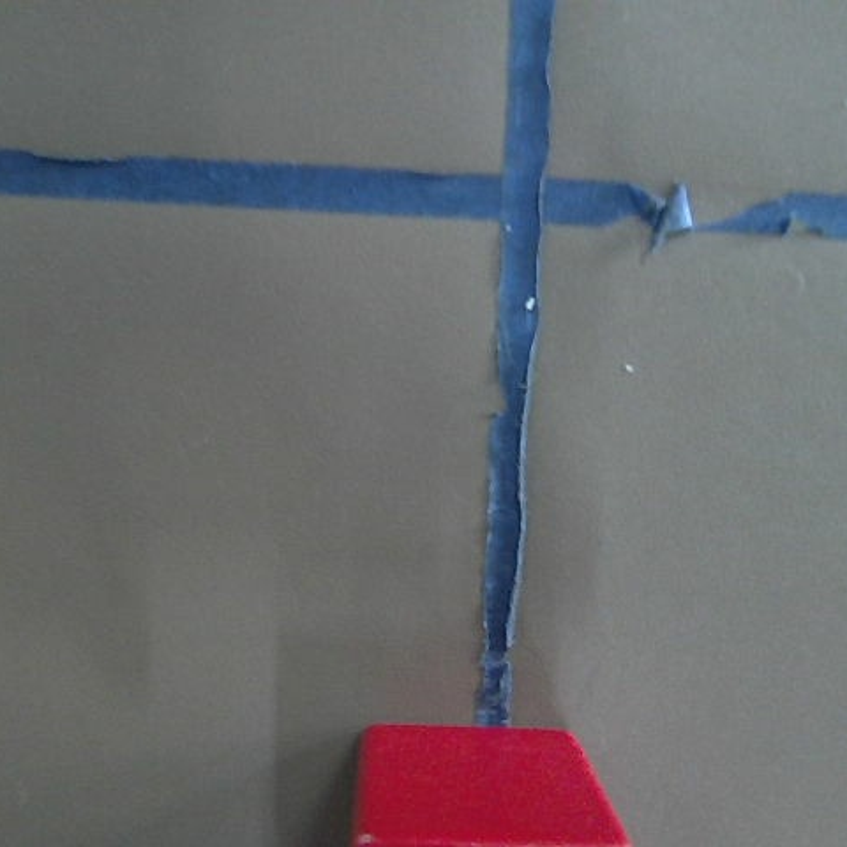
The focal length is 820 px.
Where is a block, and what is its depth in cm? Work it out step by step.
Position in the image: (440, 786)
Opposite edges: (357, 786), (600, 786)
Size in the image = 600 − 357 = 243 px
Actual size ≈ 4.9 cm
Distance from the camera = focal length × actual size ÷ size in the image = 820 × 4.9 ÷ 243 = 16.5 cm
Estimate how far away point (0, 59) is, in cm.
18.3
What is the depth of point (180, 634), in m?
0.191
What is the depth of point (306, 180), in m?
0.185
